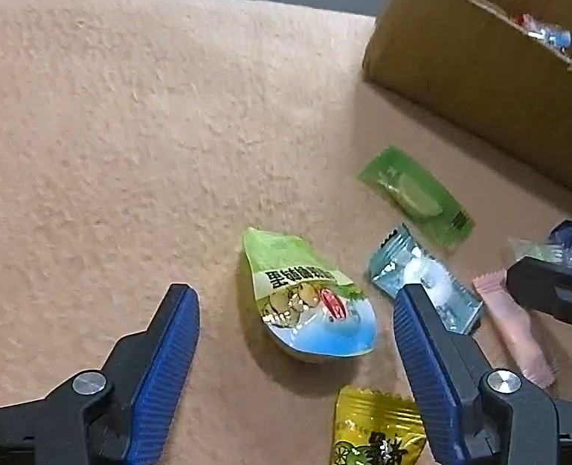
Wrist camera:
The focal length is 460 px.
1. What's the range from the camera to the point at 555,152?
Maybe 7.2 inches.
2. Is the point at 105,20 nearer to the point the photo was taken from than the point at 562,382? Write 1 for yes and 0 for no.
0
3. Do you see a tan cloth anywhere? Write 1 for yes and 0 for no.
1
